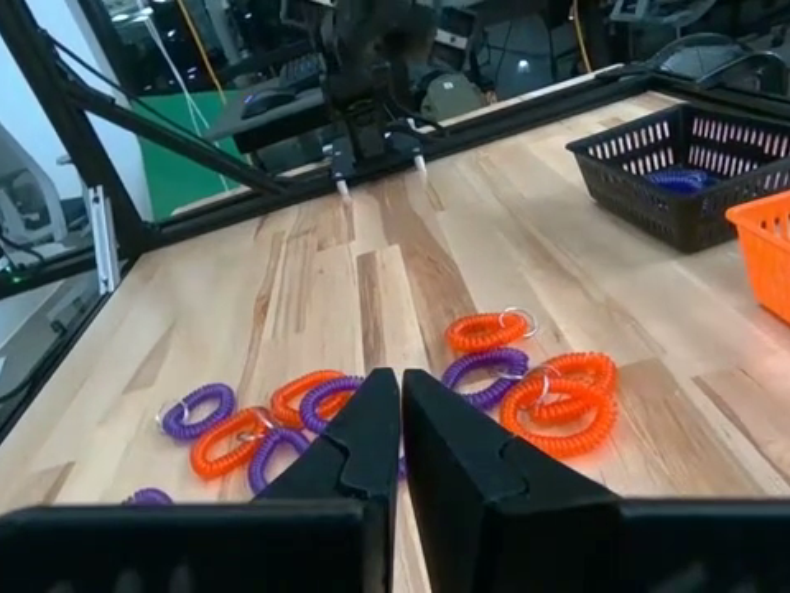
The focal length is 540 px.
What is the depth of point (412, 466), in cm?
9.1
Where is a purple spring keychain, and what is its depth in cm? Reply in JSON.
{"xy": [277, 437], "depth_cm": 33.0}
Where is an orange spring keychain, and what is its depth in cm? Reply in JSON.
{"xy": [483, 331], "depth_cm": 36.2}
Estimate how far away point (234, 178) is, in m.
0.76
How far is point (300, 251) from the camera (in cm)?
59.0
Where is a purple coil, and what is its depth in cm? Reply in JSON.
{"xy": [186, 430], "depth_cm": 36.6}
